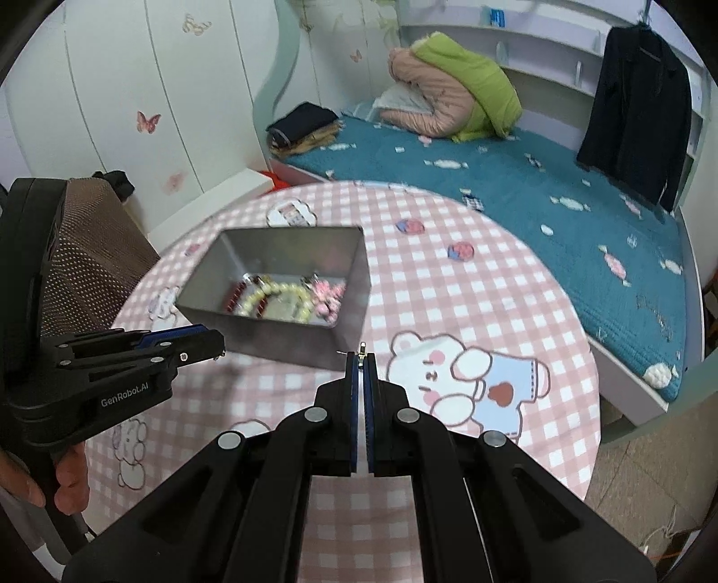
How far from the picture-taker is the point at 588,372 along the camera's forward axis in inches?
6.58

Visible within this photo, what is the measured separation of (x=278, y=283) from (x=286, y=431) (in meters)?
0.219

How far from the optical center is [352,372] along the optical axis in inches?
4.14

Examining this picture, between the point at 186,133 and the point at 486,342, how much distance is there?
1398 millimetres

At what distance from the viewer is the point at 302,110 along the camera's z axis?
112.6 cm

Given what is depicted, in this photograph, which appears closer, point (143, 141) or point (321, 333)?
point (321, 333)

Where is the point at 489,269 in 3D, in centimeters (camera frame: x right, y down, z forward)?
(13.0, -2.2, 25.2)

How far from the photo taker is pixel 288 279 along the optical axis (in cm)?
27.1

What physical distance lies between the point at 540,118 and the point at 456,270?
1.566 metres

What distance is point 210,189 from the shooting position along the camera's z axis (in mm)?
1181

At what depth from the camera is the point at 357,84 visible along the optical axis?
1347mm

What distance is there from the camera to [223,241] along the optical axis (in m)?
0.243

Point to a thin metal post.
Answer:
(362,348)

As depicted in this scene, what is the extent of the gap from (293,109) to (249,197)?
560 mm

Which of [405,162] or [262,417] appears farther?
[405,162]

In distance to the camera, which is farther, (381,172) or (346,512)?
(381,172)

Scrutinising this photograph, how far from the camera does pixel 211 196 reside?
112.7 cm

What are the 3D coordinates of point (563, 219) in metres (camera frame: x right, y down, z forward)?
(0.654, -0.229, 0.683)
